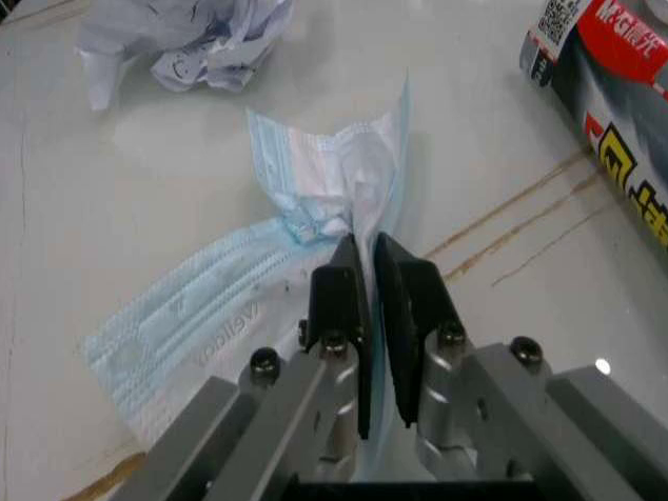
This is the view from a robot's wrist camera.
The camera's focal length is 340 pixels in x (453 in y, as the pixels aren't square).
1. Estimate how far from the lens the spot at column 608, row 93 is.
127 mm
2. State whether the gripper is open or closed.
Closed, pinching something
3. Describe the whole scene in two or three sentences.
A gripper with black fingertips and grey metal arms is pinching a light-blue and white disposable face mask on a pale, shiny surface with brownish streaks. A crumpled piece of white paper lies at the upper left. At the upper right is part of a dark cylindrical container with red, white and yellow printing.
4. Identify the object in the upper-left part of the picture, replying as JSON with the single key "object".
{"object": "crumpled white paper"}
